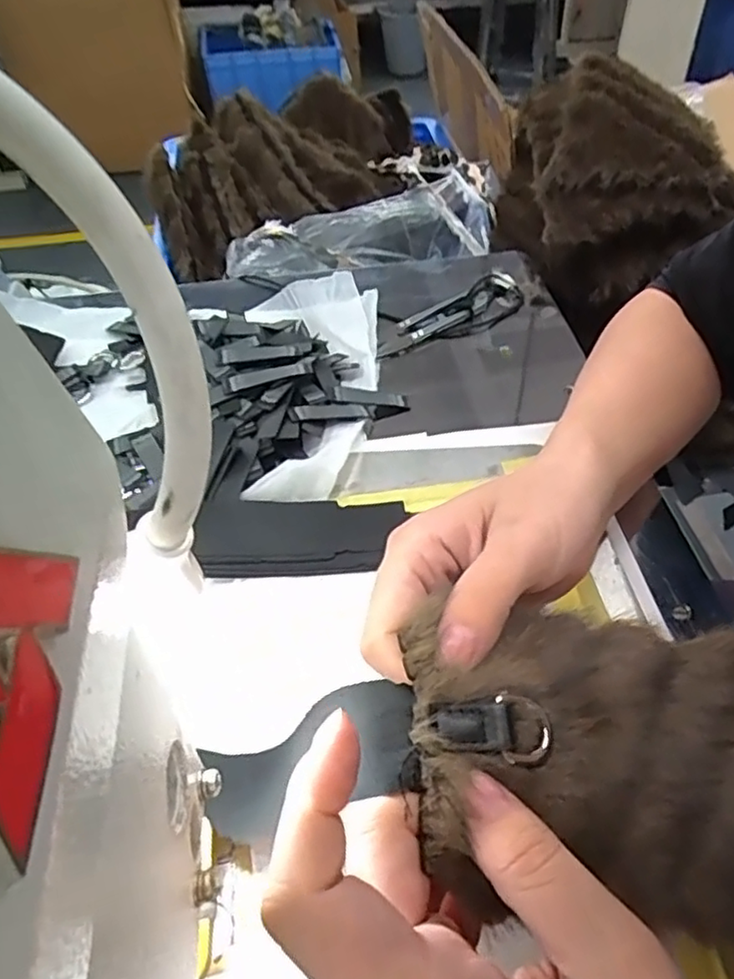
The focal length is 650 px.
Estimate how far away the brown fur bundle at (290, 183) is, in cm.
70.5
